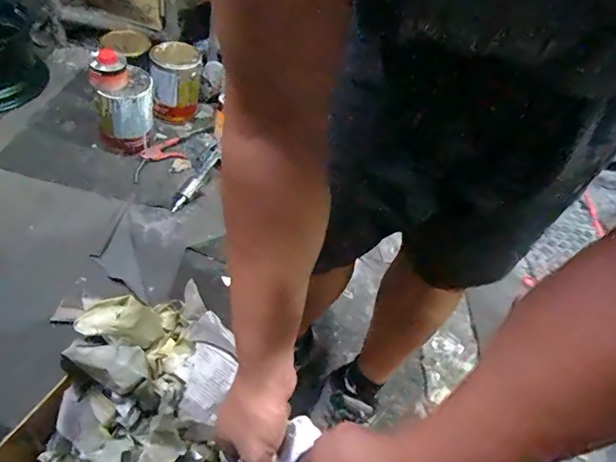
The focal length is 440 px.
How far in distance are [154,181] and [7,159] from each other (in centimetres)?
43.6

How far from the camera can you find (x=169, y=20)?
1521 mm

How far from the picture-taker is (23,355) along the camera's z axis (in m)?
0.828

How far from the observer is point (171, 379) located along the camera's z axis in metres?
0.533

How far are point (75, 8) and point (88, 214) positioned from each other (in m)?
0.972

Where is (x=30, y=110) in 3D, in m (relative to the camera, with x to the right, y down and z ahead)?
(-0.932, -0.402, 1.318)

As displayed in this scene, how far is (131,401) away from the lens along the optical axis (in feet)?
1.627

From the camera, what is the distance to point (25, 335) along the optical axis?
849mm

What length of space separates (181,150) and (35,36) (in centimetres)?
74.0

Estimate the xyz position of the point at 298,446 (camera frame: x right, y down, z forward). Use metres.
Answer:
(-0.013, 0.205, 0.428)

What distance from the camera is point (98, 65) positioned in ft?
3.582

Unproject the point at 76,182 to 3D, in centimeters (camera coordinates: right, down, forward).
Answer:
(-67.3, -13.9, 116.9)

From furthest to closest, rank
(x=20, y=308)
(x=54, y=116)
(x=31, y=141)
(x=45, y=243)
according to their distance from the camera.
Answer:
1. (x=54, y=116)
2. (x=31, y=141)
3. (x=45, y=243)
4. (x=20, y=308)

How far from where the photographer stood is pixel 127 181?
1195mm

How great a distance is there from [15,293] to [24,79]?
0.839 meters

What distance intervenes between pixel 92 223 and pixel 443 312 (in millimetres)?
933

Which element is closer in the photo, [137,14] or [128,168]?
[128,168]

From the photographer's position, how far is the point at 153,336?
542 millimetres

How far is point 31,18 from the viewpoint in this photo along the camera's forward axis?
4.546 ft

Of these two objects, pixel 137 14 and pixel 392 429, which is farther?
pixel 137 14

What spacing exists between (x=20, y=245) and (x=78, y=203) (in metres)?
0.196

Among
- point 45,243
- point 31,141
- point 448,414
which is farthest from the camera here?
point 31,141

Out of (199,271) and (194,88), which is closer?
(199,271)
